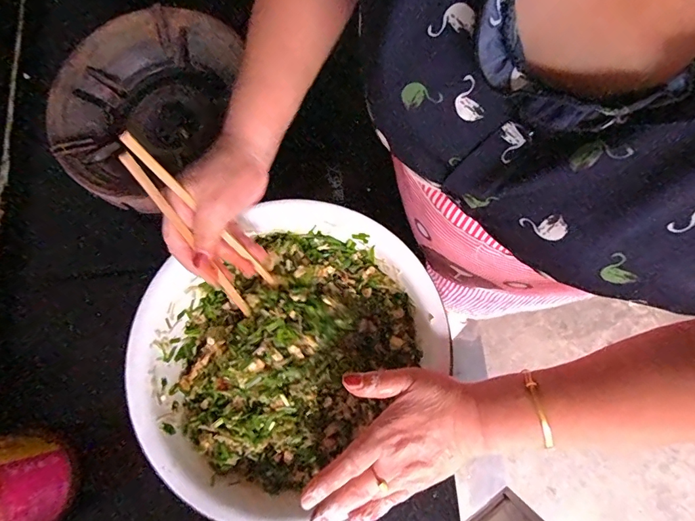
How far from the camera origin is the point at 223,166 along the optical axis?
33.7 centimetres

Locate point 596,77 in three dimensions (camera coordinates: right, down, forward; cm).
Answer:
(11.0, -8.1, 18.4)

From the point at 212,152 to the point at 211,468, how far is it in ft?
0.925

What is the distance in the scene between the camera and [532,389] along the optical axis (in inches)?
12.63

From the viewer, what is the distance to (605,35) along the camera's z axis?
17.5 centimetres

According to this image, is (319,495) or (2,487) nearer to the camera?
(319,495)

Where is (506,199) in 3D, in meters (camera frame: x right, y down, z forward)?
(0.087, -0.033, 0.230)

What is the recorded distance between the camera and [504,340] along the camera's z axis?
1.219 metres

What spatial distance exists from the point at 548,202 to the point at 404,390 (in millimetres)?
192

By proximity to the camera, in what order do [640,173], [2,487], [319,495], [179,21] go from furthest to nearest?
[179,21] → [2,487] → [319,495] → [640,173]

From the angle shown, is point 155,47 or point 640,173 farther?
point 155,47

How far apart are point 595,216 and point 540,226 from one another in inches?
1.10

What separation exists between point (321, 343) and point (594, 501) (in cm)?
109.7

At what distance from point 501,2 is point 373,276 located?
28.2 centimetres

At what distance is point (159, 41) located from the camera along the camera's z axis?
0.509 m

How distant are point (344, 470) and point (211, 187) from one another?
240 millimetres

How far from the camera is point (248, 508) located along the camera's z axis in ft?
1.200

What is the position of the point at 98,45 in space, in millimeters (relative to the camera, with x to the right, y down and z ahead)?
(-290, -250, 500)

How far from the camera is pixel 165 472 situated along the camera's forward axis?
37.6 centimetres

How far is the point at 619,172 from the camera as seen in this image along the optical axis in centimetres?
18.5

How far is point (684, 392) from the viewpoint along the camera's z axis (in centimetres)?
26.9

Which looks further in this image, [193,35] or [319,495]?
[193,35]

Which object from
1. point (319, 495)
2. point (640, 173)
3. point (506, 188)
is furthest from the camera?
point (319, 495)
